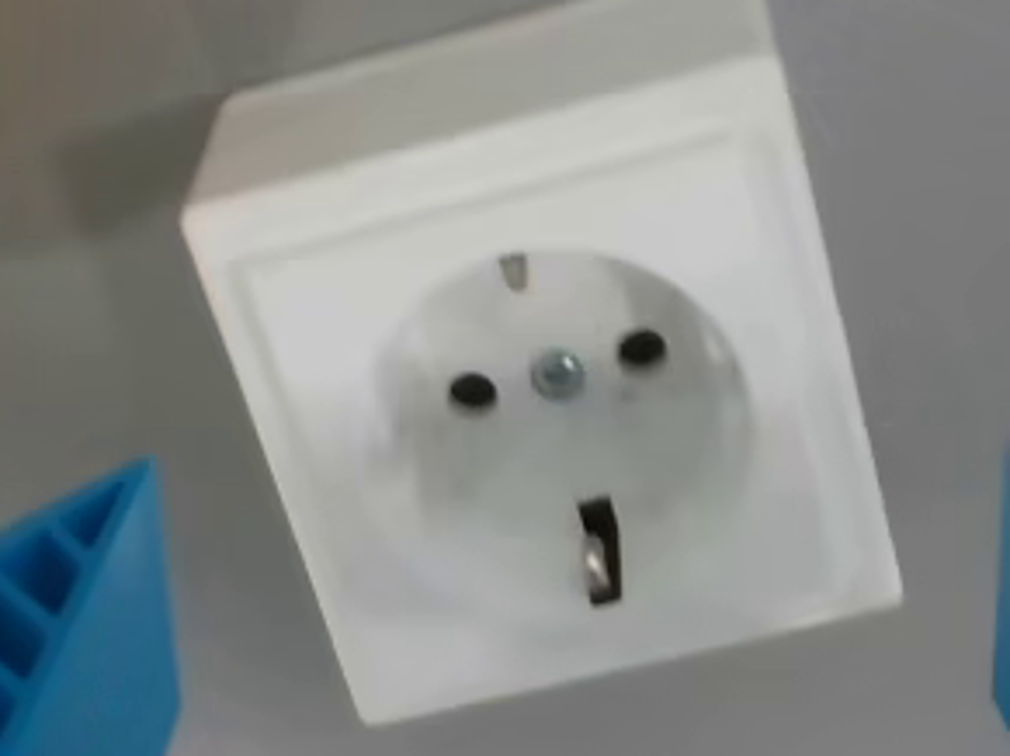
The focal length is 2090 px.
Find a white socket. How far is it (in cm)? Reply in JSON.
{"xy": [515, 265], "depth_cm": 21.0}
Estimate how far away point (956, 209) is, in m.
0.253
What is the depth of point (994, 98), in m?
0.247
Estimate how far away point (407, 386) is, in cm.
22.0
